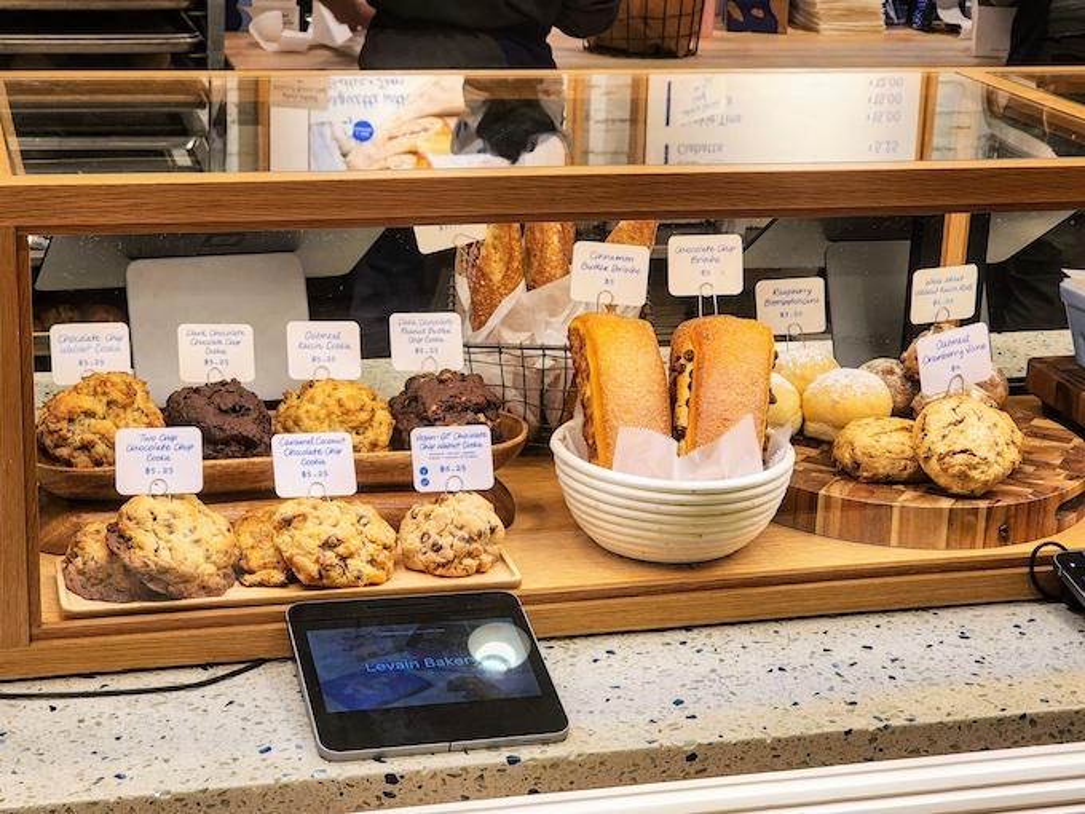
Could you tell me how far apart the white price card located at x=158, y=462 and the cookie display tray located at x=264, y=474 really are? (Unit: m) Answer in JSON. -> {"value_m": 0.12}
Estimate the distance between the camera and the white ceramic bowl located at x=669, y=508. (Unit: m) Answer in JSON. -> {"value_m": 1.73}
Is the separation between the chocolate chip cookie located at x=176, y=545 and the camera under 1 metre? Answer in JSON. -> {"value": false}
